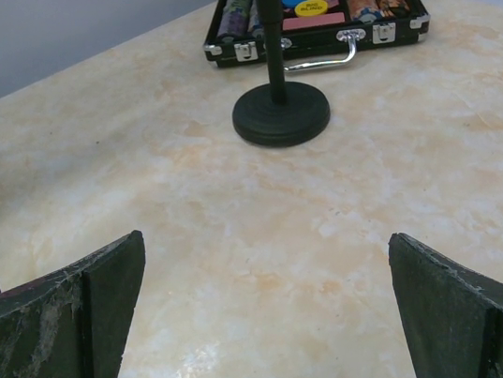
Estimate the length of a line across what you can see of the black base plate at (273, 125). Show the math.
Actual size: about 10.8 cm
Edge pixels: (232, 120), (329, 109)
Size in the image = sqrt((329 - 232)^2 + (120 - 109)^2) = 98 px
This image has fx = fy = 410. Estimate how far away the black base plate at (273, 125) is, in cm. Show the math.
Distance = focal length * actual size / size in the image = 410 * 10.8 / 98 = 45.2 cm
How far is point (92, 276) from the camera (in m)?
0.105
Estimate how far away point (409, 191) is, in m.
0.360
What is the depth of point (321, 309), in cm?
29.4
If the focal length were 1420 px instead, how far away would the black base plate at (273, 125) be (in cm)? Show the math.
Distance = focal length * actual size / size in the image = 1420 * 10.8 / 98 = 156.5 cm
